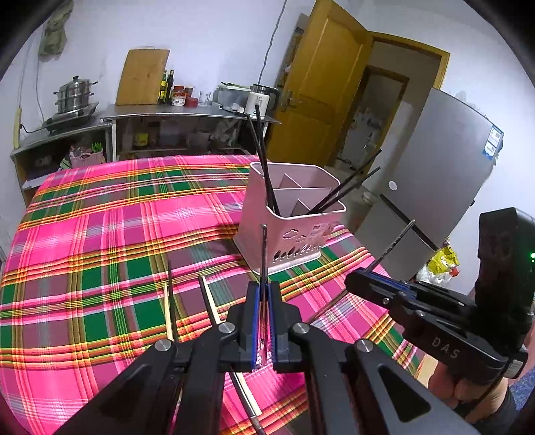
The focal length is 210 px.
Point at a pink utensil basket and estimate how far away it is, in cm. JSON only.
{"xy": [298, 234], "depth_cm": 28.8}
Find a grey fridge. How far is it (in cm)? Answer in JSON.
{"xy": [430, 184], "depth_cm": 80.0}
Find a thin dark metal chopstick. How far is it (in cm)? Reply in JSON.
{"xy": [331, 194], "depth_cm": 26.1}
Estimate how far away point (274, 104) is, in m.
1.230
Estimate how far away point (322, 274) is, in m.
0.348
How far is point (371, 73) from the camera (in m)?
2.261
